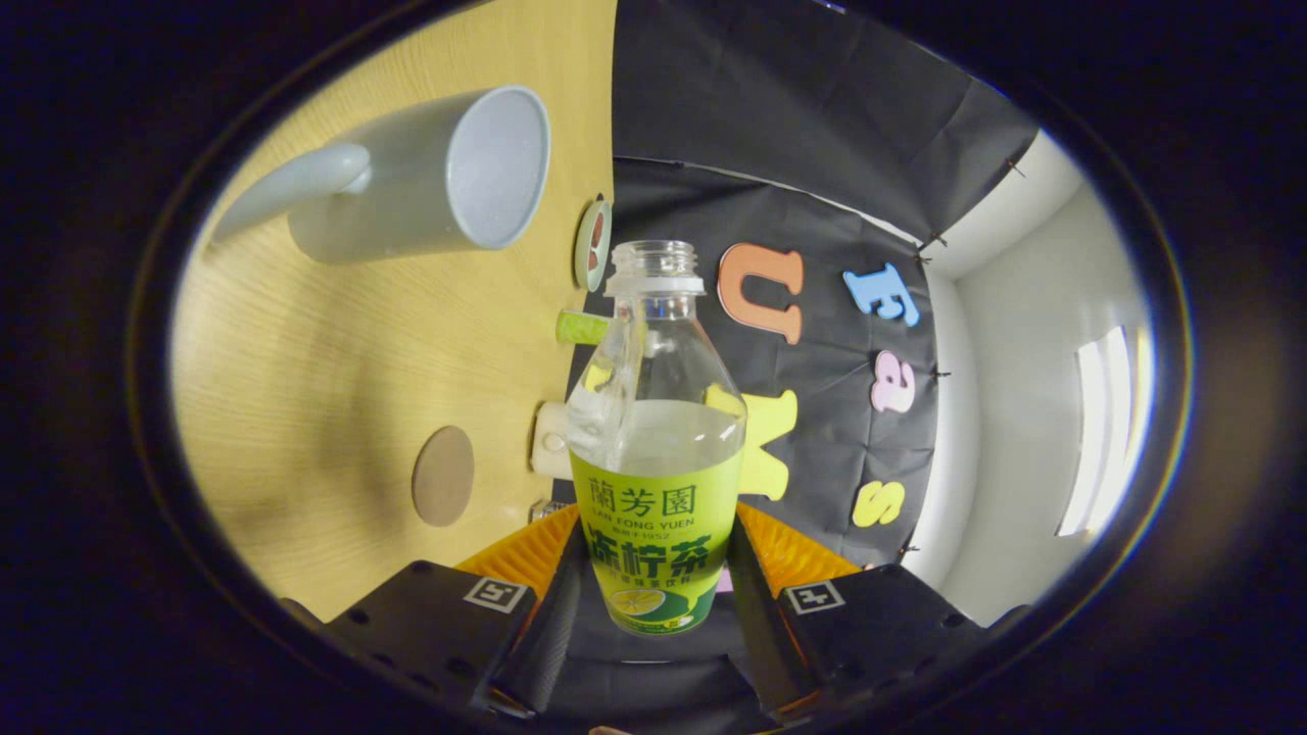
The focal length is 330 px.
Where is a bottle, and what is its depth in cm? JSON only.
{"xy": [656, 406], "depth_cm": 9.4}
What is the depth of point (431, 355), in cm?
21.9
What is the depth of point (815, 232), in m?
0.926
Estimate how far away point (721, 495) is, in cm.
9.9
